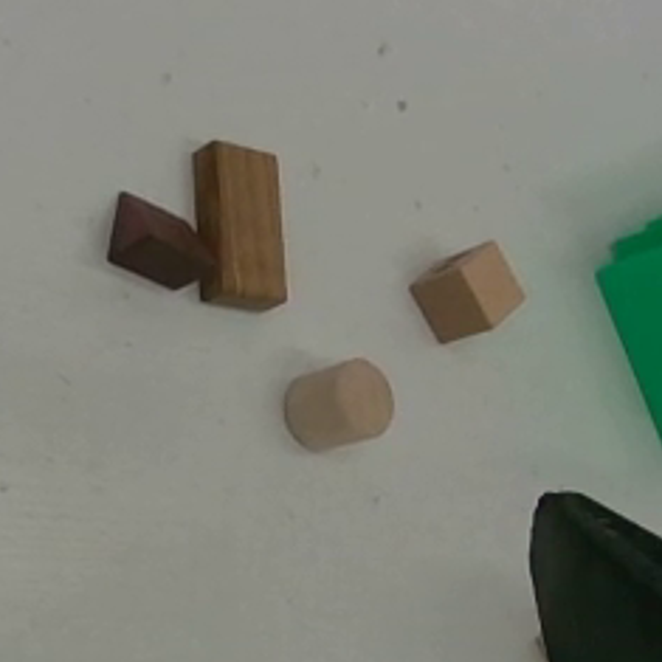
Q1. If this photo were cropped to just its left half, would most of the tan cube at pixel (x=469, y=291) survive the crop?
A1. No

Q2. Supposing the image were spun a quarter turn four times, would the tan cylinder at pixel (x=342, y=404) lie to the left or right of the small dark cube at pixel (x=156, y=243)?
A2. Right

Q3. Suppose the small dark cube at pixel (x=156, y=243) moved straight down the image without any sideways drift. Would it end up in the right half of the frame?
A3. No

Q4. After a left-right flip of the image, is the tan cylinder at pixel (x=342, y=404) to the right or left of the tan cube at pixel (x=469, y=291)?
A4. Right

